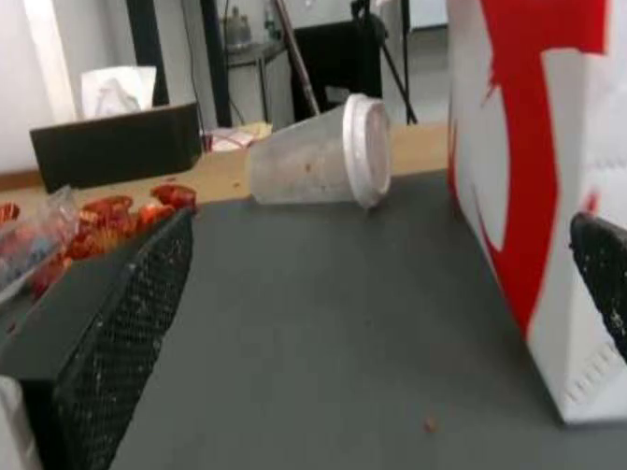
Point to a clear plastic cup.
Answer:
(320, 154)

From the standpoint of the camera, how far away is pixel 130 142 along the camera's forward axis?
2.323ft

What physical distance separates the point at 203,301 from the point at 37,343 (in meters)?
0.298

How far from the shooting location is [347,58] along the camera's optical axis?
2607mm

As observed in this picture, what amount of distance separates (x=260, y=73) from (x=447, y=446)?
5.699 ft

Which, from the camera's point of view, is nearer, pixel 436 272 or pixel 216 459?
pixel 216 459

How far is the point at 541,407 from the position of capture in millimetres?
215

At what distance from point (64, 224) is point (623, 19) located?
44.7 cm

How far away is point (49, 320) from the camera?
0.083 meters

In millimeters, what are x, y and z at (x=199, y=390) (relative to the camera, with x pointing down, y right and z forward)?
(70, -68, 282)

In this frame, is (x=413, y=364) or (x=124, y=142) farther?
(x=124, y=142)

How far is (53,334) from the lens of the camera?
0.261 ft

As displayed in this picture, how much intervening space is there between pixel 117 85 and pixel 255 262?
0.465 m

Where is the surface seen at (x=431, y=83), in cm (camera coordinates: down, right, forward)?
(-69.8, 72.4, 270.7)

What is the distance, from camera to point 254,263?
0.416m

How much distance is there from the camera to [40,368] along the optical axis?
73mm

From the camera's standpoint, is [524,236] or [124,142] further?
[124,142]

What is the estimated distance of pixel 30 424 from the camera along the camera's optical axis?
73 millimetres
